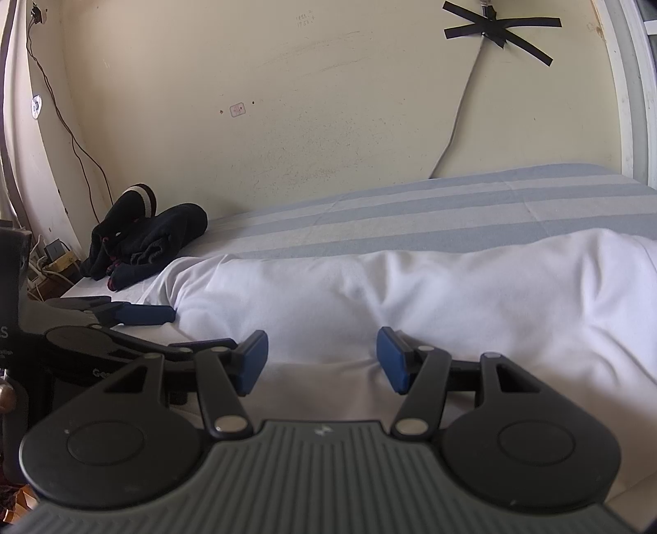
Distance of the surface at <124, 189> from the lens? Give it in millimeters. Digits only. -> 689
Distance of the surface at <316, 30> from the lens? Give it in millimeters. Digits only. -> 381
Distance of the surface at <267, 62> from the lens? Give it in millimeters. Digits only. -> 430
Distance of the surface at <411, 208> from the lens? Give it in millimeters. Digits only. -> 350
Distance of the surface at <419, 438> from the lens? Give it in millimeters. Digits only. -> 55
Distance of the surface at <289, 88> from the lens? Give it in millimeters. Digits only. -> 450
